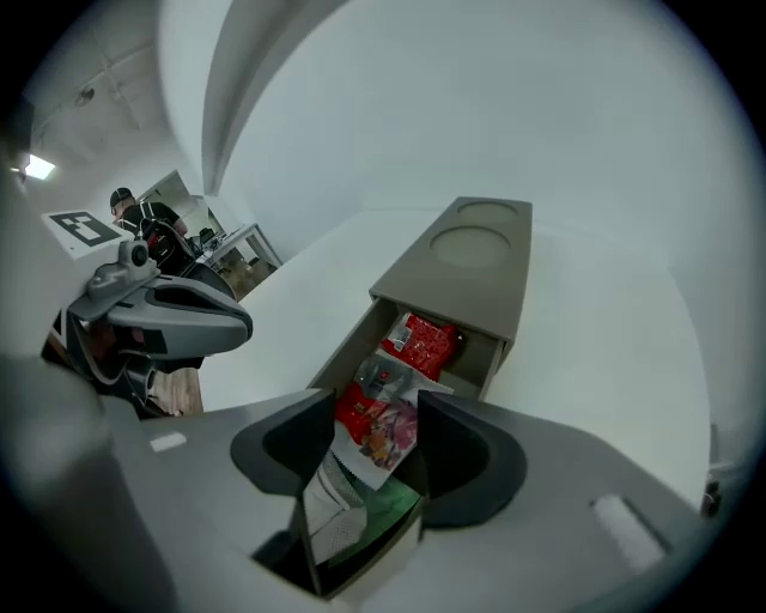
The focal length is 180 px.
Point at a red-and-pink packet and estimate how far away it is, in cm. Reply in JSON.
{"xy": [381, 432], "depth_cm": 11.4}
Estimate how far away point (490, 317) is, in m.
0.106
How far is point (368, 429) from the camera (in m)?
0.118
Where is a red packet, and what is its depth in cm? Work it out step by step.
Position in the image: (419, 346)
Opposite edges: (395, 324), (450, 358)
Size in the image = √((450 - 395)² + (358 - 324)²) = 65 px
True size ≈ 5.9 cm
Depth = focal length × true size / size in the image = 180 × 5.9 / 65 = 16.3 cm
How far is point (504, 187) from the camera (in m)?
0.273
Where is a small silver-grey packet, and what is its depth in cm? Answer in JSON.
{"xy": [381, 380], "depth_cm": 14.4}
